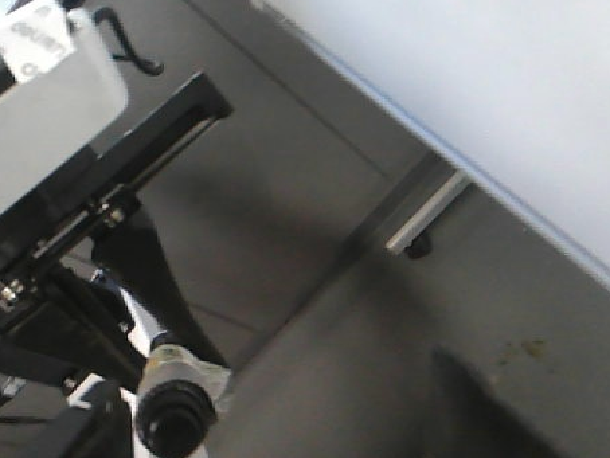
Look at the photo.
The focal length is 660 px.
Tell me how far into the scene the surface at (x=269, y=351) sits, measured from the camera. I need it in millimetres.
1407 millimetres.
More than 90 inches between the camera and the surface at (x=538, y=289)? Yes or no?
No.
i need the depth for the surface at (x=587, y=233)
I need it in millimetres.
437 millimetres.
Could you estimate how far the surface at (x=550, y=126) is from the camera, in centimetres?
42.0 centimetres.
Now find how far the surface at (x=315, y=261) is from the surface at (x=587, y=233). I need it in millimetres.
892 millimetres.
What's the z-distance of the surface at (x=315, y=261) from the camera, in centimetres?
131.2 centimetres.
